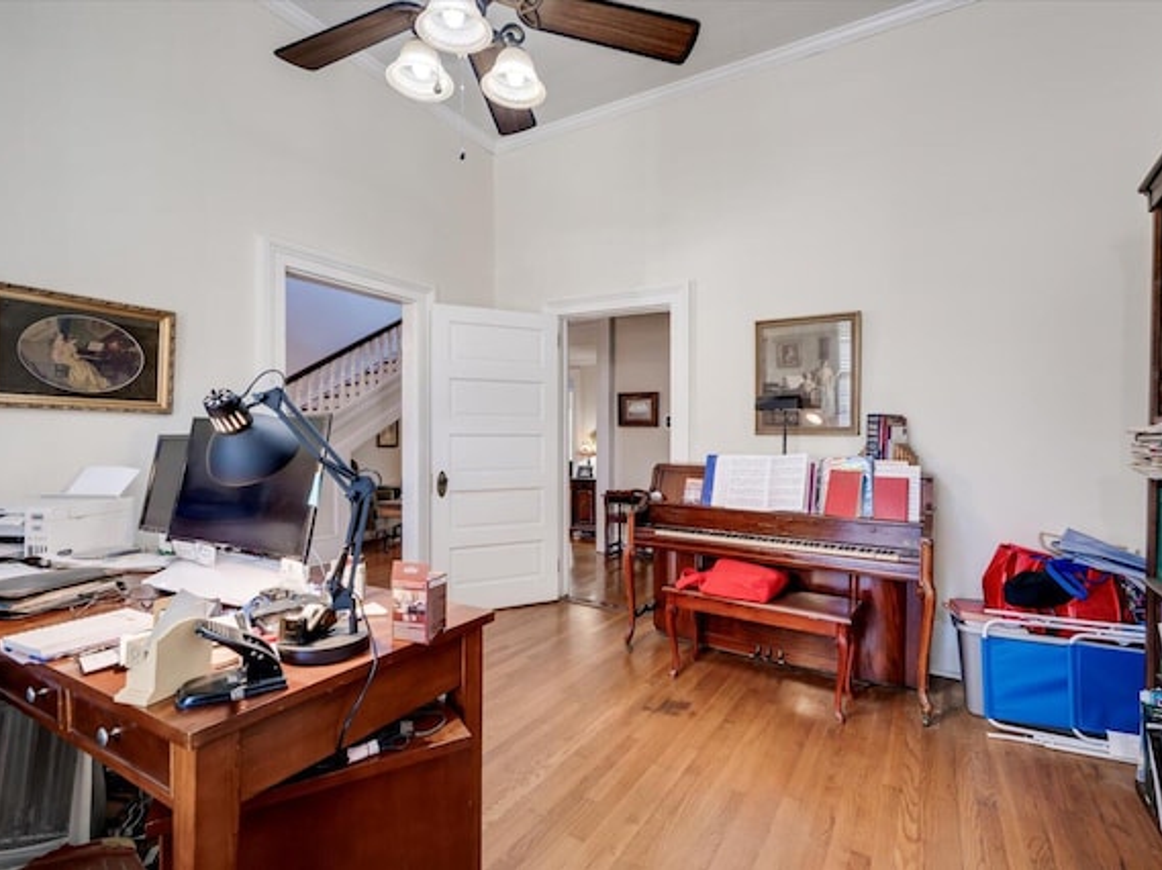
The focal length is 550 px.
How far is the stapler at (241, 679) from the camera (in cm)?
93.0
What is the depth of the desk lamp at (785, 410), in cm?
314.1
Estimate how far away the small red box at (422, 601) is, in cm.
117.6
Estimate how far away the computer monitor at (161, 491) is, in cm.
194.7
